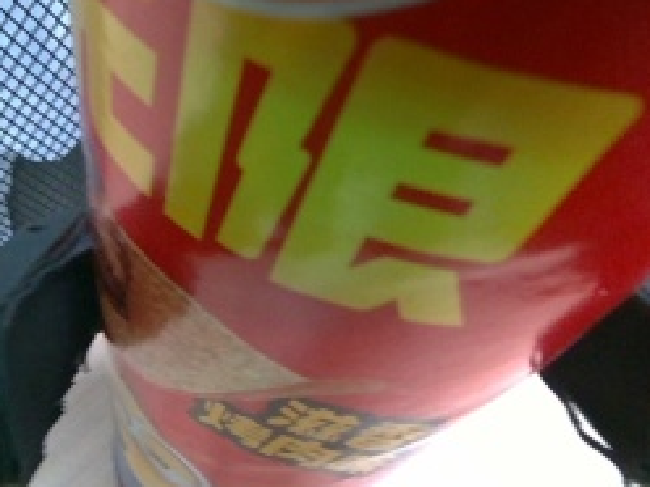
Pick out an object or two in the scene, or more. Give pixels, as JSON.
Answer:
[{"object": "can", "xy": [360, 166]}]

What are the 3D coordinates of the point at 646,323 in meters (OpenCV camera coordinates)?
(0.041, 0.010, 0.079)

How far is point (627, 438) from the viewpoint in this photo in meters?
0.083

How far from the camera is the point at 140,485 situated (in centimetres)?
12.1

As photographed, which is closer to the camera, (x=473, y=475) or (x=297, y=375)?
(x=297, y=375)

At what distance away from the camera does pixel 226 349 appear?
6.3cm

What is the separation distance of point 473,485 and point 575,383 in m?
0.097

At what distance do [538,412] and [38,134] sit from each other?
17.6cm

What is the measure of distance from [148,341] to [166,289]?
0.014 meters

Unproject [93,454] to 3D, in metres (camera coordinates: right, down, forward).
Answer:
(-0.066, 0.060, 0.158)

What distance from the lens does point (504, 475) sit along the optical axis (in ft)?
0.588

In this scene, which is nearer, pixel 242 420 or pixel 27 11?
pixel 242 420

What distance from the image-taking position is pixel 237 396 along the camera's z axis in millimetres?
69

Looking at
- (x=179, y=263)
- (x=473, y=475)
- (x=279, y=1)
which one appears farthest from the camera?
(x=473, y=475)

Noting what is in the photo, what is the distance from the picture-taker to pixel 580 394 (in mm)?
92

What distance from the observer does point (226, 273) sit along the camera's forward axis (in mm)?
54

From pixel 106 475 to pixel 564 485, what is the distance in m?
0.135

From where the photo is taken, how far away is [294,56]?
0.037 m
